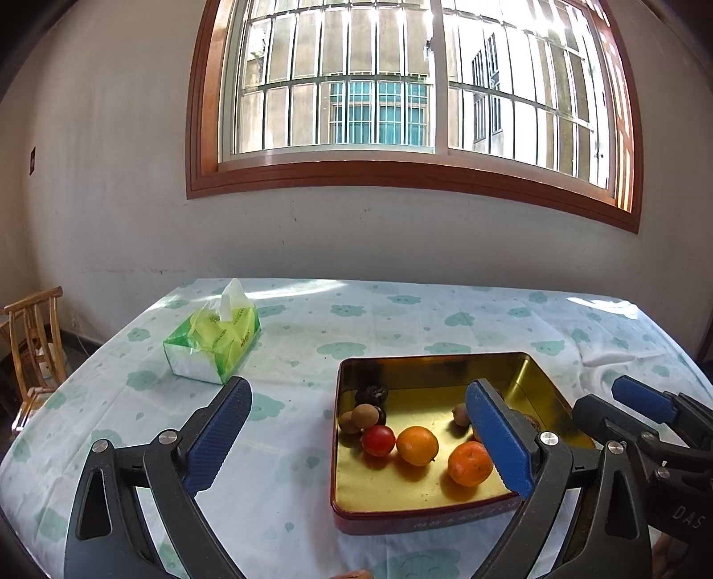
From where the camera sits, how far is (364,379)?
0.994 feet

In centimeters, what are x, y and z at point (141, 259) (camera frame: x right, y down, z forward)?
(-83.5, -16.3, 80.5)

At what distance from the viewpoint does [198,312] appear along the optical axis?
33.6cm

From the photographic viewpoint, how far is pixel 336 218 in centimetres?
69.6

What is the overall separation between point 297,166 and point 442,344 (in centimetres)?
55.6

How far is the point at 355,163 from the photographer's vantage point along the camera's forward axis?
62.5 cm

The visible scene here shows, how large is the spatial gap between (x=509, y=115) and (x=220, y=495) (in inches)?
46.09

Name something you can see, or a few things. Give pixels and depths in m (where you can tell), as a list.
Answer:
- cloud-patterned tablecloth (401, 311): 0.505 m
- green tissue pack (214, 345): 0.304 m
- wooden chair (35, 351)
- red tomato (378, 439): 0.222 m
- gold tin (541, 379): 0.259 m

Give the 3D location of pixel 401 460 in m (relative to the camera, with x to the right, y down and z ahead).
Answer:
(0.041, 0.149, 0.225)

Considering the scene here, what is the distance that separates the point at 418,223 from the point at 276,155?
468 mm

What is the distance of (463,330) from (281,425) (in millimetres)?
329

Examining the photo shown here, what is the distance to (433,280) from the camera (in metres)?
0.732

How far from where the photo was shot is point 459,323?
0.465m

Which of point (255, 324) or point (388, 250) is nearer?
point (255, 324)

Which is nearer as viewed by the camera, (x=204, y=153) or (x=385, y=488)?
(x=385, y=488)

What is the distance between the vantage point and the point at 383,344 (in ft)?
1.342

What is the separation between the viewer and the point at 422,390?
313 millimetres

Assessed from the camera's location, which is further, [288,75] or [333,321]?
[288,75]
